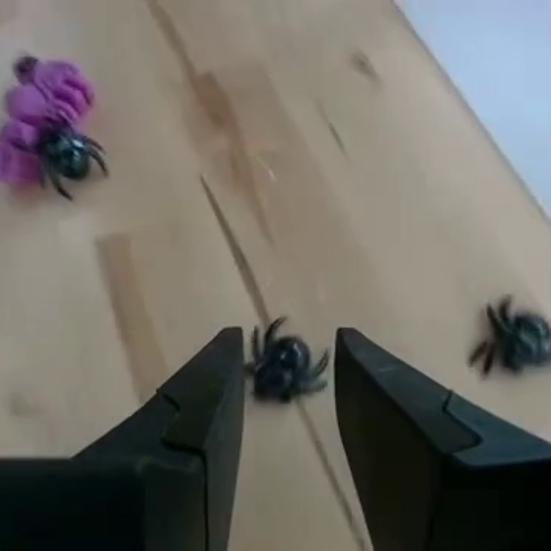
What is the remaining forward travel for the fingers to reach the spiders at x=286, y=365? Use centimetres. Return JSON.
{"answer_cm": 3.7}
State the up/down offset of the spiders at x=286, y=365 from the gripper's pointing line in the gripper's own frame. Use centimetres. Return JSON. Positive means up.
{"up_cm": -2.3}
